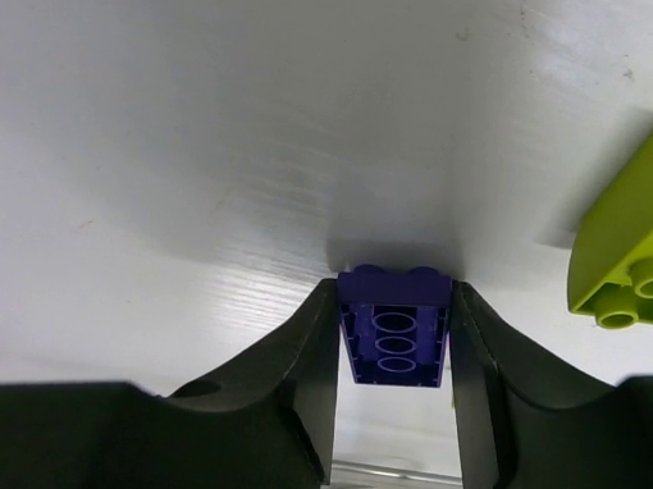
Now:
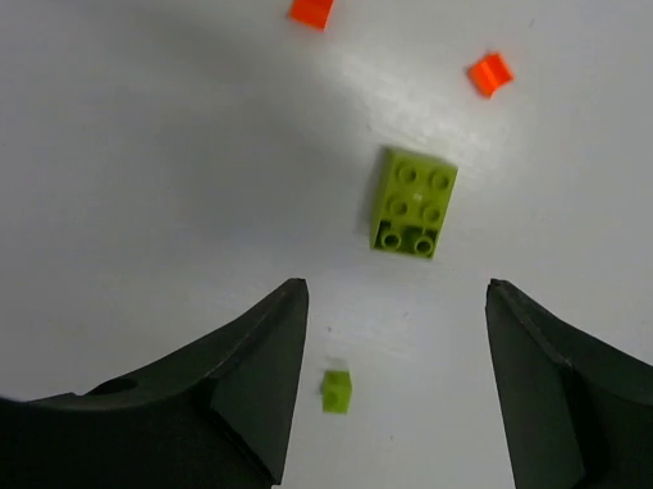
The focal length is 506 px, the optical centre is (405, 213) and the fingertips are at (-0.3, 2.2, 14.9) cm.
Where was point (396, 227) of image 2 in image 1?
[635, 301]
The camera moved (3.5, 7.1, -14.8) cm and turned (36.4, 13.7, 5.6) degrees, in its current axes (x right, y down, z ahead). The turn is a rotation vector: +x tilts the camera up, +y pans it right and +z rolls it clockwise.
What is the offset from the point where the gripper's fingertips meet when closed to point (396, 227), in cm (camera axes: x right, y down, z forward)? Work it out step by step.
In image 1: (635, 301)
Lens distortion: small
Without the rotation = (635, 301) rotated by (-36.4, -13.7, -5.6) degrees = (582, 679)
Disparity in y = 679 − 227 = 452 px
Pixels from centre = 679 − 213 = 466 px
Depth = (focal length × move down − pixels from centre × move ahead) / disparity = (506 × 7.1 − 466 × (-14.8)) / 452 = (3592.6 − (-6896.8)) / 452 = 10489.4 / 452 = 23.2 cm
Right of the camera = (x − centre x) × depth / focal length = (396 − 405) × 23.2 / 506 = -0.4 cm
Down from the camera = (y − centre y) × depth / focal length = (227 − 213) × 23.2 / 506 = 0.6 cm
From the fingertips = (right, down, depth) − fingertips = (-0.4, 0.6, 23.2) − (-0.3, 2.2, 14.9) = (-0.1, -1.6, 8.3) cm
Between the fingers? no
